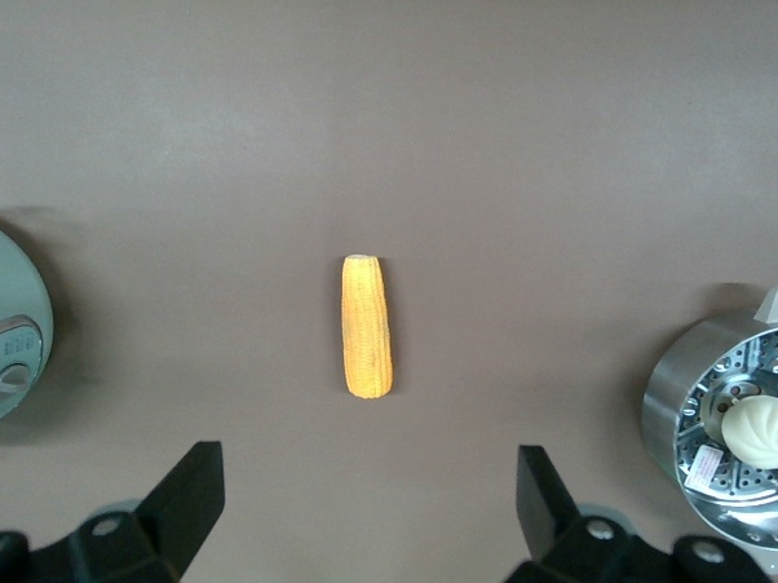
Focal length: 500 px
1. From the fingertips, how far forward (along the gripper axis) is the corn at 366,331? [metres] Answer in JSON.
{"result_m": 0.354}
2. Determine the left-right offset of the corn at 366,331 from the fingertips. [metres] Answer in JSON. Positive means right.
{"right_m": -0.029}
